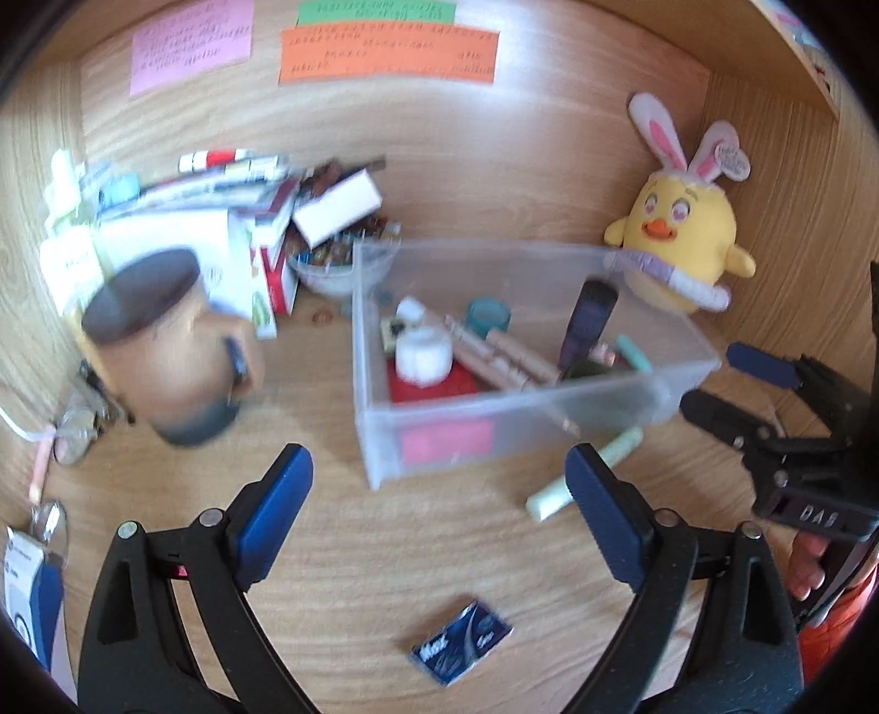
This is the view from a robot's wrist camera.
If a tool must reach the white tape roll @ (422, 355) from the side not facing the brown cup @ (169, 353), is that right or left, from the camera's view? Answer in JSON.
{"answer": "right"}
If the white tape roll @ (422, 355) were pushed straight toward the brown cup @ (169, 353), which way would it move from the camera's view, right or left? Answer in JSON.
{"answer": "left"}
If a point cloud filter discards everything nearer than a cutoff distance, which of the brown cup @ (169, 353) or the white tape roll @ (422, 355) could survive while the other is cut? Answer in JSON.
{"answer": "the white tape roll"}
